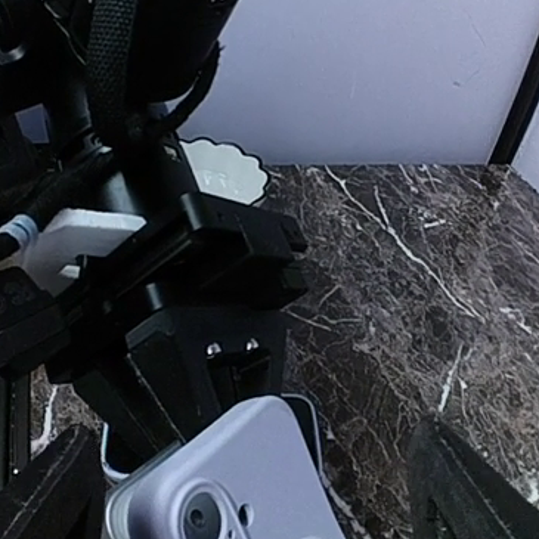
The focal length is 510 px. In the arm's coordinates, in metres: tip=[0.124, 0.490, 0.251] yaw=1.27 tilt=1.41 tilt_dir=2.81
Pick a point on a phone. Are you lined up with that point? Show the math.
Phone: pixel (241, 489)
Where the gripper would land, going straight down: (232, 507)
Offset right in the image ~ 0.003 m
Offset up in the image ~ 0.007 m
Image right, in the arm's axes = (cos(yaw), sin(yaw)) = (cos(1.27), sin(1.27)) = (0.296, 0.955)
Image up, in the arm's axes = (-sin(yaw), cos(yaw)) = (-0.955, 0.296)
Move = offset right * image right + offset up * image up = 0.003 * (0.296, 0.955) + 0.007 * (-0.955, 0.296) = (-0.006, 0.005) m
New position = tip + move = (0.124, 0.490) + (-0.006, 0.005) = (0.118, 0.495) m
Distance to move = sqrt((-0.006)**2 + 0.005**2) = 0.008 m
Lined up (within 0.02 m)? 0.008 < 0.02, so yes
